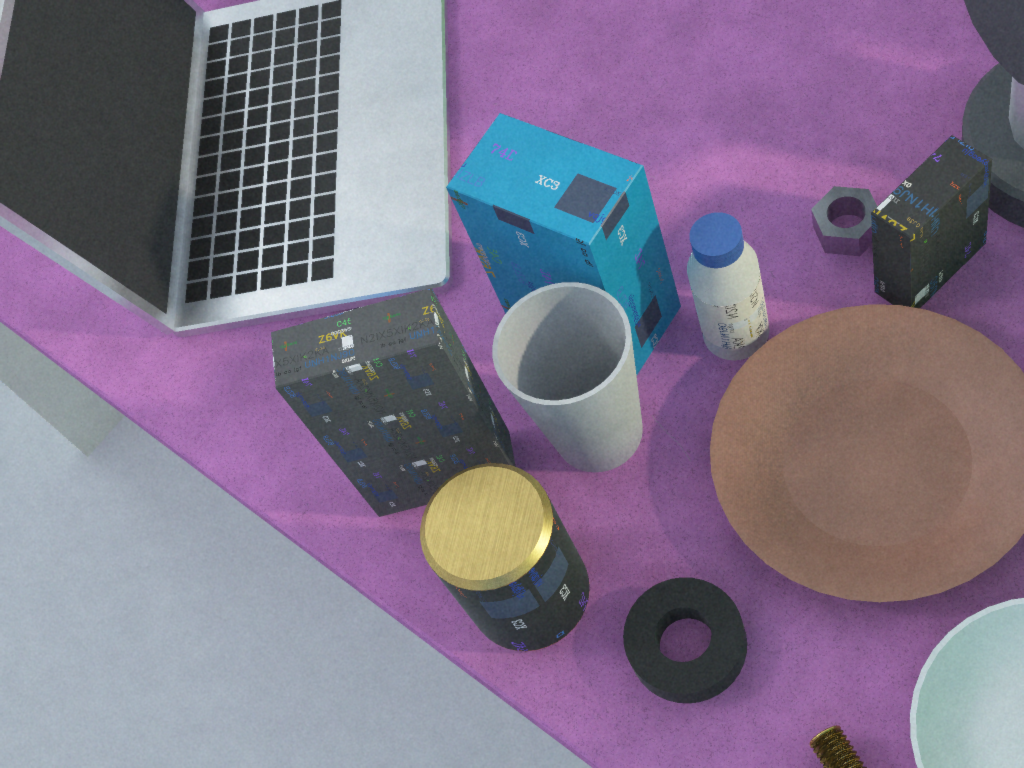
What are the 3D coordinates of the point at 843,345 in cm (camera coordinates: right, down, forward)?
(20.3, -2.4, 87.4)

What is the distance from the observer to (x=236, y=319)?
100.1 cm

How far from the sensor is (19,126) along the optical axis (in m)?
0.924

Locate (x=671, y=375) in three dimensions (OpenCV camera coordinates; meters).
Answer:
(0.101, -0.005, 0.909)

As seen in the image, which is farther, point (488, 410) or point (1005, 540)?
point (488, 410)

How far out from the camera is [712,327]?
875 mm

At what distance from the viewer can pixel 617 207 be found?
795 millimetres

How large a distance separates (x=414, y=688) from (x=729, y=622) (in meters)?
1.072

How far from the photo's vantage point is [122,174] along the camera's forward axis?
3.299 feet

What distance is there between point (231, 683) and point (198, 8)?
1.013m

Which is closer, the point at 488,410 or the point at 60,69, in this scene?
the point at 488,410

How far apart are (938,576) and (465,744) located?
42.34 inches

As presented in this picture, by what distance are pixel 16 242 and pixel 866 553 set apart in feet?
2.242

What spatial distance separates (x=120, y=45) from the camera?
1046mm

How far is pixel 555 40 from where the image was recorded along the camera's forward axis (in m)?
1.069

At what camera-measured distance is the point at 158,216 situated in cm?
102.9

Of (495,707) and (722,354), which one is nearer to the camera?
(722,354)

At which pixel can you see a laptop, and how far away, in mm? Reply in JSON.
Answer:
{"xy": [230, 153], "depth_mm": 1076}
